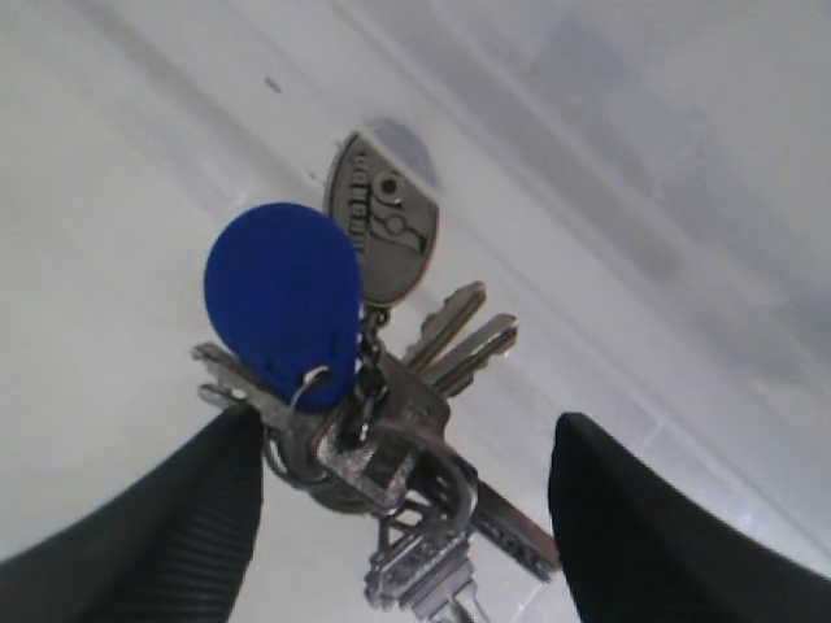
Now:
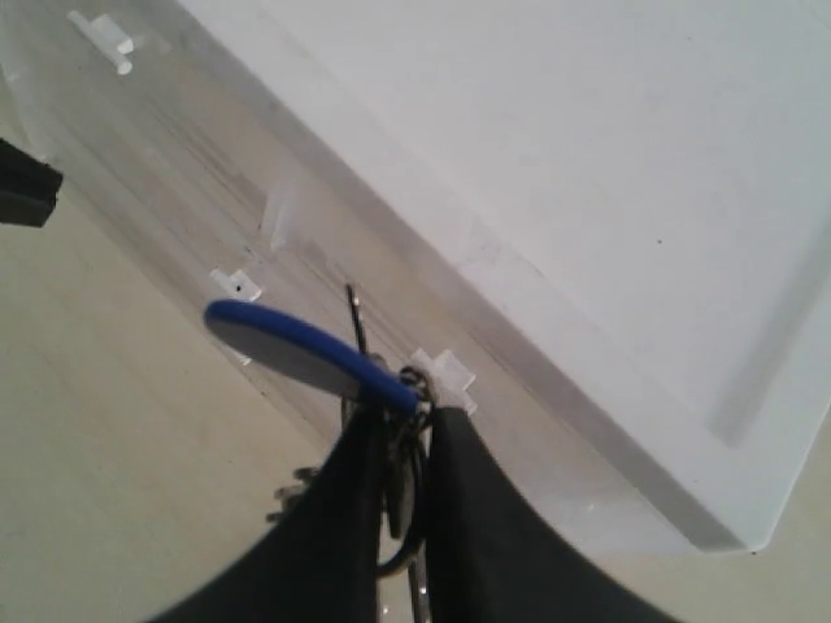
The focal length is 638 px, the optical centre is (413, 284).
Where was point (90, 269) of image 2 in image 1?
out of view
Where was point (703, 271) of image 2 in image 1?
out of view
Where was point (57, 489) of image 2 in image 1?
out of view
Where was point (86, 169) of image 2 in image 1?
out of view
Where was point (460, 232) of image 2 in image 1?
out of view
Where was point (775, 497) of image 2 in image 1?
out of view
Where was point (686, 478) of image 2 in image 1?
out of view
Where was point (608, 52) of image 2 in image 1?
out of view
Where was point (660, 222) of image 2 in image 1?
out of view
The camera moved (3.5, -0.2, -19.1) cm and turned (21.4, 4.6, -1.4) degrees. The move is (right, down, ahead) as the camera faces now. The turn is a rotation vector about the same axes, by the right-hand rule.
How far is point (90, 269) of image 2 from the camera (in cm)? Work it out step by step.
Same point in image 1: out of view, so can't triangulate
Depth by eye ≈ 37.6 cm
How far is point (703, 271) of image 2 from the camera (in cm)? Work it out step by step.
Same point in image 1: out of view, so can't triangulate
Depth by eye ≈ 20.6 cm
